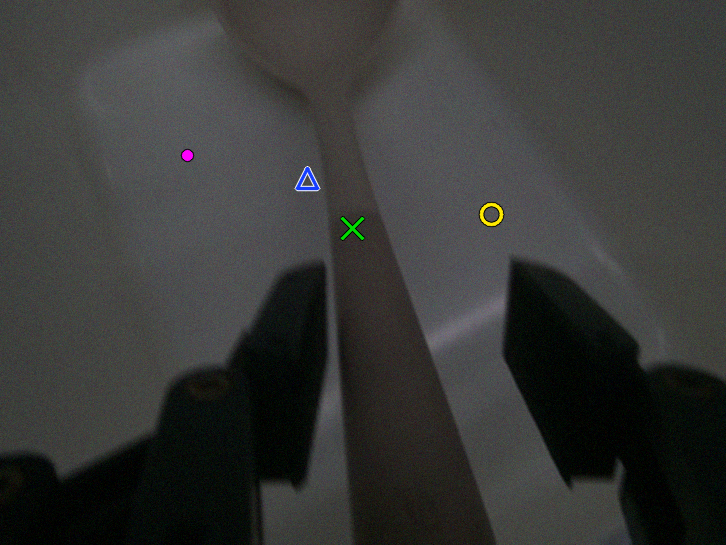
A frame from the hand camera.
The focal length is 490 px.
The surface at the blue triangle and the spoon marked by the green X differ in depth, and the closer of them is the spoon marked by the green X.
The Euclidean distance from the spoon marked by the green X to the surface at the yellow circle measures 11.5 centimeters.
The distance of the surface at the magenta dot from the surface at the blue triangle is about 5.5 centimeters.
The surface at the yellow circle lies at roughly 20.8 centimeters from the camera.
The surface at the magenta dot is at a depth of 21.8 centimeters.
